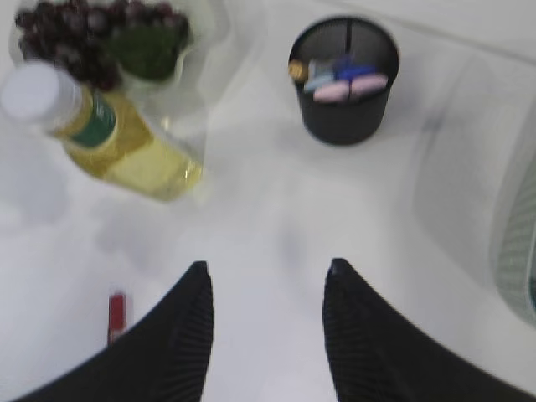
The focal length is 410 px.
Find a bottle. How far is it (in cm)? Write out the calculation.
Location: (103, 133)
Edges: (77, 165), (124, 97)
Span in pixels = sqrt((124 - 77)^2 + (165 - 97)^2) = 83 px
Actual span: about 5.9 cm
Distance = focal length * actual span / span in pixels = 410 * 5.9 / 83 = 29.1 cm
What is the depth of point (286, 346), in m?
0.36
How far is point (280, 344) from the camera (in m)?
0.36
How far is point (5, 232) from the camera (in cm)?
43.9
